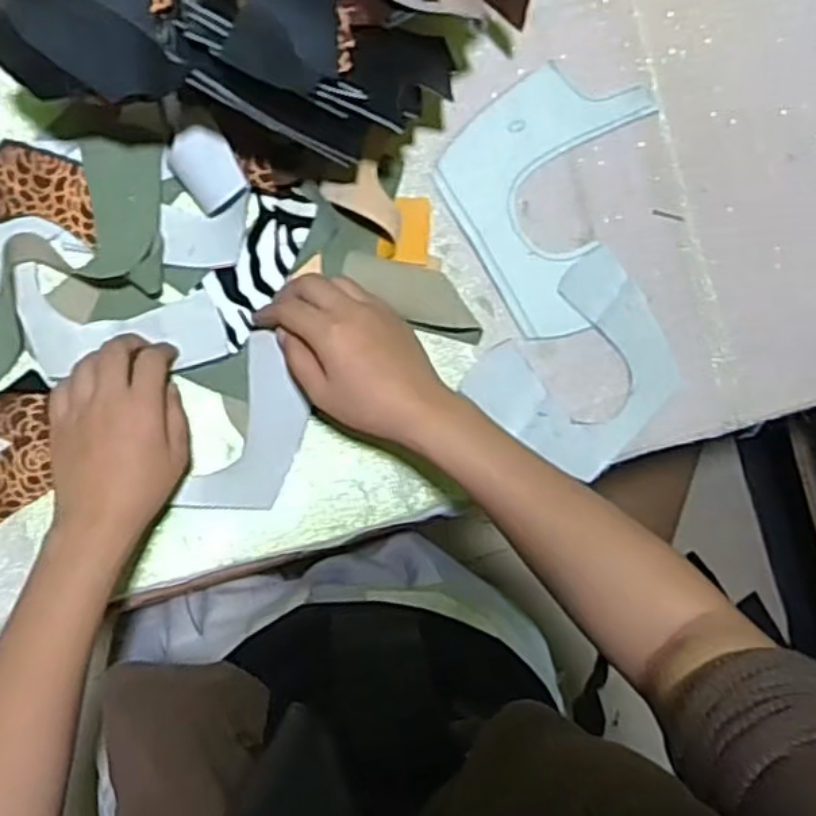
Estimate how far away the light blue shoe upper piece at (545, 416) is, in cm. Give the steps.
Opposite edges: (640, 290), (505, 428)
Physical size ≈ 14.5 cm
Apparent size = √((640 - 505)² + (428 - 290)²) = 193 px
Focal length ≈ 810 px
Depth = focal length · physical size / apparent size = 810 · 14.5 / 193 = 60.9 cm
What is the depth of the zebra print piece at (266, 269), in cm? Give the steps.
Opposite edges: (302, 190), (225, 330)
Physical size ≈ 11.0 cm
Apparent size = √((302 - 225)² + (330 - 190)²) = 160 px
Depth = focal length · physical size / apparent size = 810 · 11.0 / 160 = 55.7 cm
